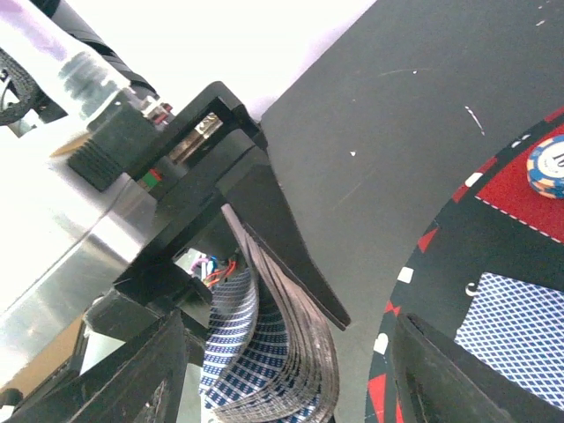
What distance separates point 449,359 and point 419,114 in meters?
0.335

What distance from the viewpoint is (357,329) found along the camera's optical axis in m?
0.292

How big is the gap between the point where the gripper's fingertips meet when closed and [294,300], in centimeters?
1.4

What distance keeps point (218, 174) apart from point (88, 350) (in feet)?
2.424

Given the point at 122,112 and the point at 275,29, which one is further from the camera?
the point at 275,29

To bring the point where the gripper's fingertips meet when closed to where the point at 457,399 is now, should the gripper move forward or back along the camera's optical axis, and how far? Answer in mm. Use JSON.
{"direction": "back", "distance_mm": 36}

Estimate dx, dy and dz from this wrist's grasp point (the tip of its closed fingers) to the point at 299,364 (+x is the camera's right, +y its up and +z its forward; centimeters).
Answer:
(0.3, -1.0, 0.1)

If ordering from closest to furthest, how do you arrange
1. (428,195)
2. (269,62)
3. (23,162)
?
(23,162) → (428,195) → (269,62)

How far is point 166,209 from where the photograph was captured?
0.391 ft

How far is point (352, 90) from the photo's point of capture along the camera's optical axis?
455 mm

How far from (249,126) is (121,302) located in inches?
3.19

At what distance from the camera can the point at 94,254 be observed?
0.061 meters

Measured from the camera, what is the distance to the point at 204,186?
0.389 feet

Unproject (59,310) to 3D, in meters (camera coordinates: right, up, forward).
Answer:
(-0.040, -0.018, 0.063)

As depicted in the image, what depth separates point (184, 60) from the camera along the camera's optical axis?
0.589 metres

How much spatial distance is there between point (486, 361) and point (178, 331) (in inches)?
8.15

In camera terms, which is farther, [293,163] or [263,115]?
[263,115]

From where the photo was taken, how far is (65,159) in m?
0.062

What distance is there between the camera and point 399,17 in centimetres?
45.5

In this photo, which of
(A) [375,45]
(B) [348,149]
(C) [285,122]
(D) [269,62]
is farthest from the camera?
(D) [269,62]

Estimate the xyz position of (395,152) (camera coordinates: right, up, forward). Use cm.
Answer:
(11.9, 6.1, 35.2)

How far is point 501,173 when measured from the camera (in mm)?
262

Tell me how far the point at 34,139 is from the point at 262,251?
0.079 metres

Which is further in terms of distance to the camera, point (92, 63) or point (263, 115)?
point (263, 115)

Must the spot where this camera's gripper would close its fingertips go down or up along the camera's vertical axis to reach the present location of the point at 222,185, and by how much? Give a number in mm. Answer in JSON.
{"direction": "up", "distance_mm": 42}

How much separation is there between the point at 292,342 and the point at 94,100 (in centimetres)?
7.8

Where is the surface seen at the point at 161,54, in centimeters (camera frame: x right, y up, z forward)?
(-19.7, 26.7, 57.7)
